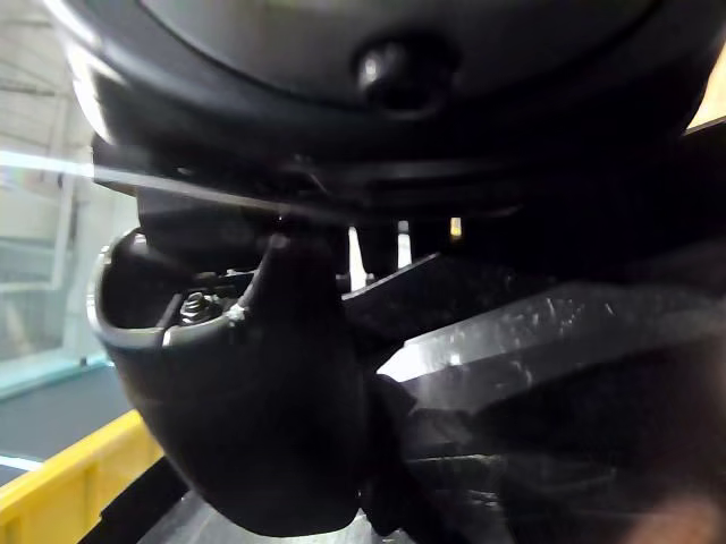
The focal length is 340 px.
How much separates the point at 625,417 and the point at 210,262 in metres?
0.087

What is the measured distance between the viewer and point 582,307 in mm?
71

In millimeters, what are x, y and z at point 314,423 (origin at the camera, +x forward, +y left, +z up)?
(74, 12, -32)

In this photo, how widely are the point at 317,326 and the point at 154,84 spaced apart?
49 mm

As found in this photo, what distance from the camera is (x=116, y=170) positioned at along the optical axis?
63 millimetres

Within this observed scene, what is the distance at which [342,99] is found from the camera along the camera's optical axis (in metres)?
0.051

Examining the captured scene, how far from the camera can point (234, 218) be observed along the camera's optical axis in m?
0.067

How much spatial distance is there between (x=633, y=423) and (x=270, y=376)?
0.226 feet

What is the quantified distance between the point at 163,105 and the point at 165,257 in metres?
0.032

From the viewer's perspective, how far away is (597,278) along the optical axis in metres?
0.070

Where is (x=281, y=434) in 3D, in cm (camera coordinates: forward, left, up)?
(7.2, 1.8, -3.3)

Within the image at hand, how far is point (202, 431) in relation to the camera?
0.223 ft

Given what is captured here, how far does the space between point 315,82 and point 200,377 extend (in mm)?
54

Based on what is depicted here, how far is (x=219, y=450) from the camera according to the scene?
0.070 m

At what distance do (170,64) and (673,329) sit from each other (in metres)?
0.095

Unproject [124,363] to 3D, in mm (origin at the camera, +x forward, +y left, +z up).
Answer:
(63, 45, -16)

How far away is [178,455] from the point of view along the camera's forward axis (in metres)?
0.070

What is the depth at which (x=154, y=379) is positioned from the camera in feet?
0.204
